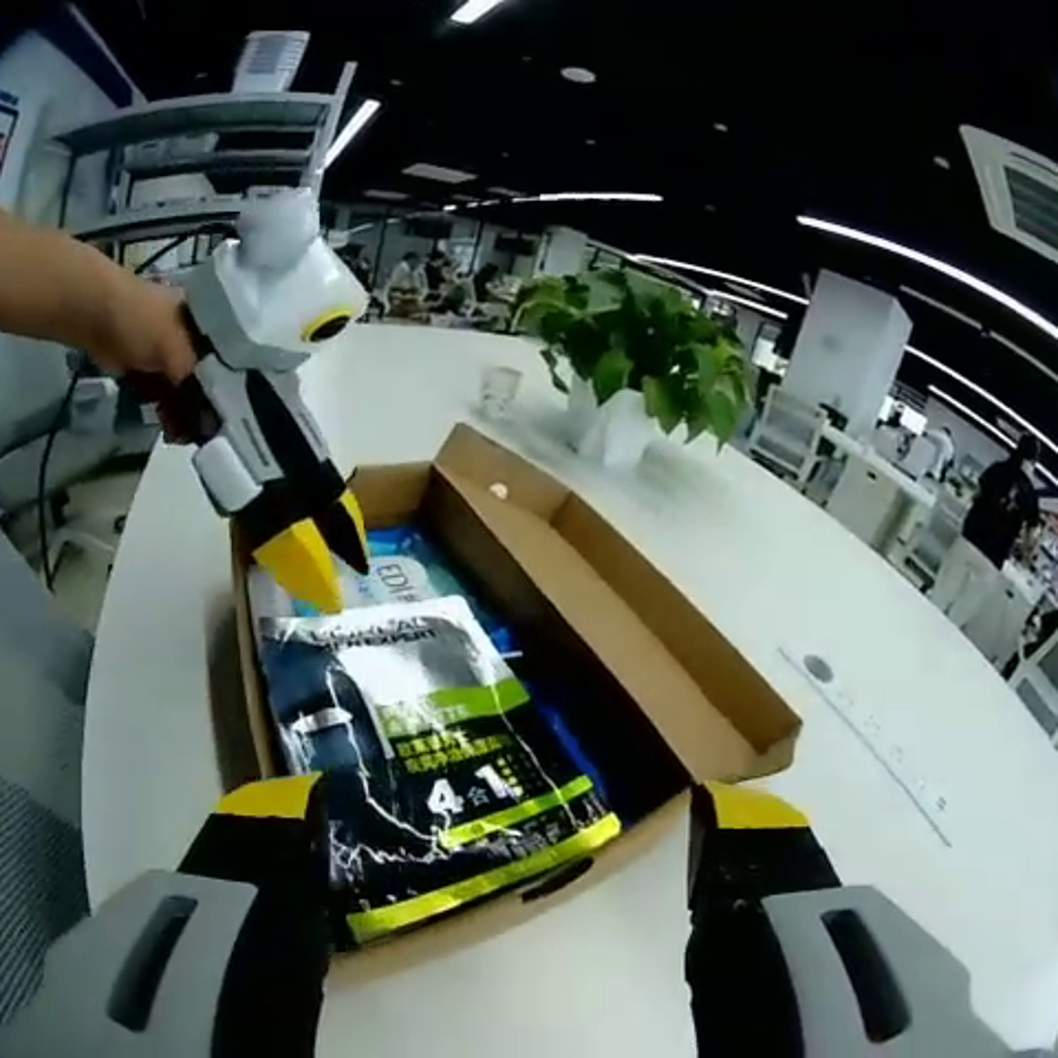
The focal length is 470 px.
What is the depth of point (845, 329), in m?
3.710
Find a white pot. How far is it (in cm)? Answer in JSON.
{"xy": [611, 435], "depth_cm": 66.4}
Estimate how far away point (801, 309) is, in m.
4.253
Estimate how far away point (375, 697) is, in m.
0.194
